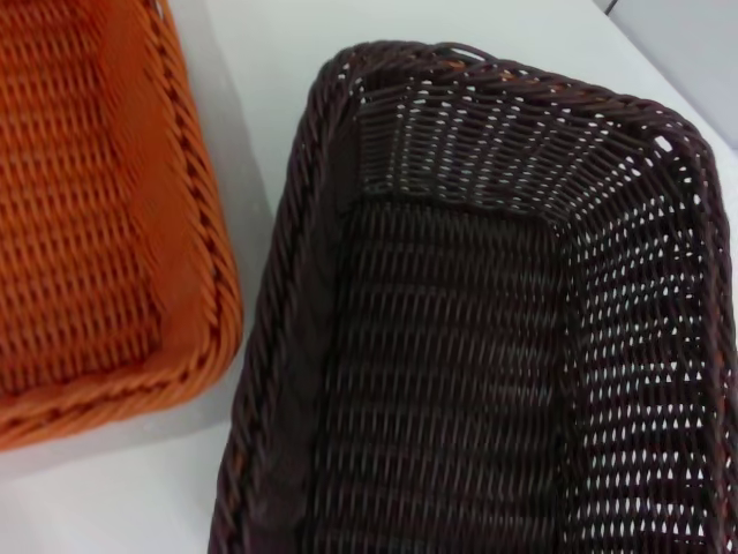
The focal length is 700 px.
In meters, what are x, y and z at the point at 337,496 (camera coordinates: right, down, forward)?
(-0.019, 0.104, 0.333)

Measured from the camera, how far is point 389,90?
0.33 meters

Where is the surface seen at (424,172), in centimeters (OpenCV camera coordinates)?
(2.6, -5.8, 38.5)

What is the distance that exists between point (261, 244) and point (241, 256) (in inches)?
0.51

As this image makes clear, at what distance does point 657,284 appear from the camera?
1.133 feet

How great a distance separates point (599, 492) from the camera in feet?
1.10

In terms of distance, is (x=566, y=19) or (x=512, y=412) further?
(x=566, y=19)

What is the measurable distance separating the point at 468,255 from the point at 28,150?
23.7cm

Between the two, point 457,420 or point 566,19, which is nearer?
point 457,420

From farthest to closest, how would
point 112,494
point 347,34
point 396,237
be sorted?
1. point 347,34
2. point 396,237
3. point 112,494

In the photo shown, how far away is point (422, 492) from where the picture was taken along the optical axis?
336mm

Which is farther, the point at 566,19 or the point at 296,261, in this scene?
the point at 566,19

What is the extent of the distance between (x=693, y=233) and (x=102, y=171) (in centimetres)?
29.9

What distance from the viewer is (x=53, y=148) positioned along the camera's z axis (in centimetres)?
36.6

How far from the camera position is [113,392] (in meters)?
0.25

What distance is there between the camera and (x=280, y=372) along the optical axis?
26.2cm

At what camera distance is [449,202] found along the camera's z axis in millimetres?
395

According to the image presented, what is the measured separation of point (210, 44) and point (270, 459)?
27.3 cm

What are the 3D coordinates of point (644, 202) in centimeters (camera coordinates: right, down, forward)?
(13.6, -3.9, 35.9)

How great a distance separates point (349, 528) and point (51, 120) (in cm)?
25.8

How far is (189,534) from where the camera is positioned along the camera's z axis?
32.8cm

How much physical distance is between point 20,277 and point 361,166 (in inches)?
6.99

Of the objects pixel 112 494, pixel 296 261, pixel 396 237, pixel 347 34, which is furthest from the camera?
pixel 347 34
